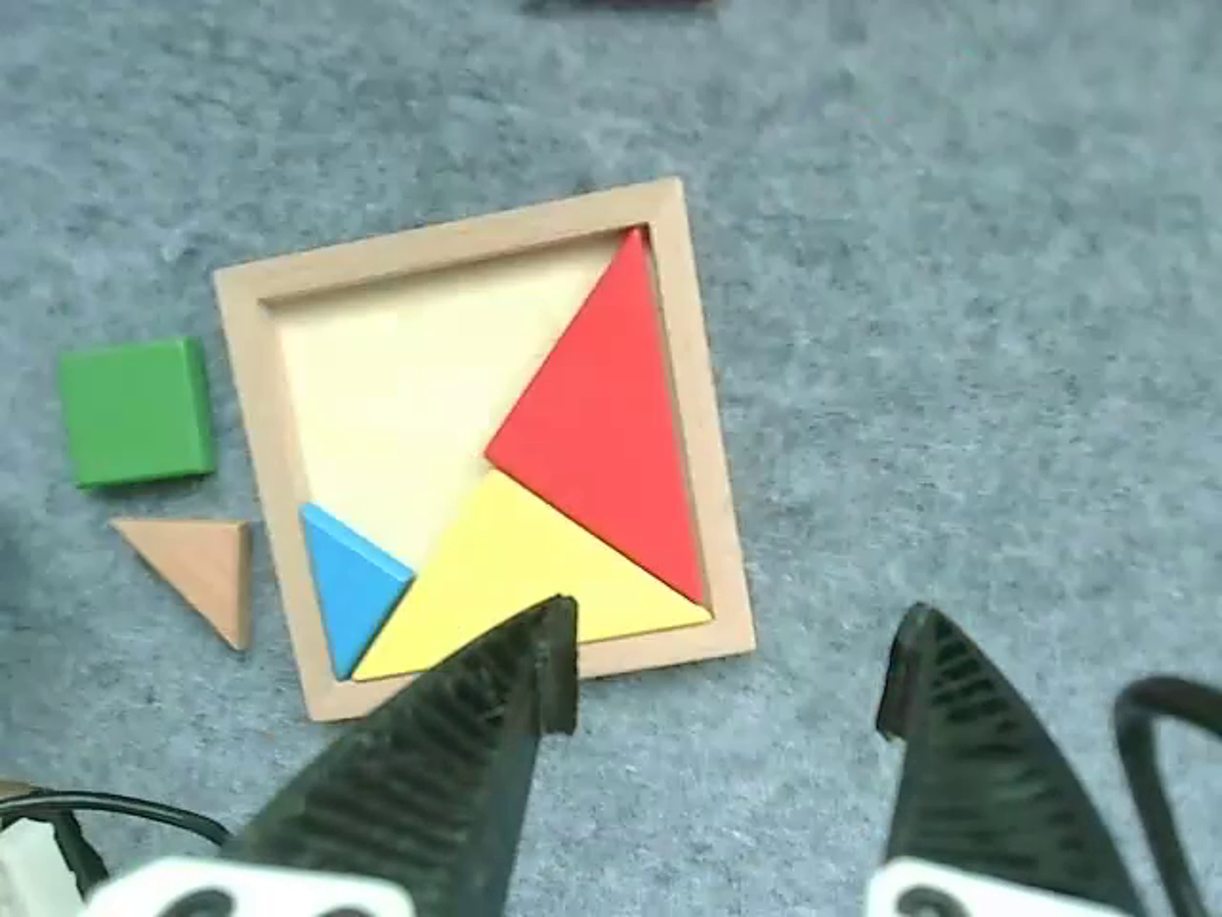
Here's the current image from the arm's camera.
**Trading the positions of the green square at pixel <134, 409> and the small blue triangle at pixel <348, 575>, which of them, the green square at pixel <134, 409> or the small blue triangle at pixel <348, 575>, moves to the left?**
The small blue triangle

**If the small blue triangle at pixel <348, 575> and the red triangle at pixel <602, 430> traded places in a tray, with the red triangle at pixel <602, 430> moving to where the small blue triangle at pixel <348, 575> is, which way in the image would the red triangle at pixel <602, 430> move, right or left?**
Left

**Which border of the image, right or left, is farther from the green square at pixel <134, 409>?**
Right

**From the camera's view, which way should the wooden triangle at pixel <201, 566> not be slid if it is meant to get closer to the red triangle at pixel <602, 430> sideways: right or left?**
Left

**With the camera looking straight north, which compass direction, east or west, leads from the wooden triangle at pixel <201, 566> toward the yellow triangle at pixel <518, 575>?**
East

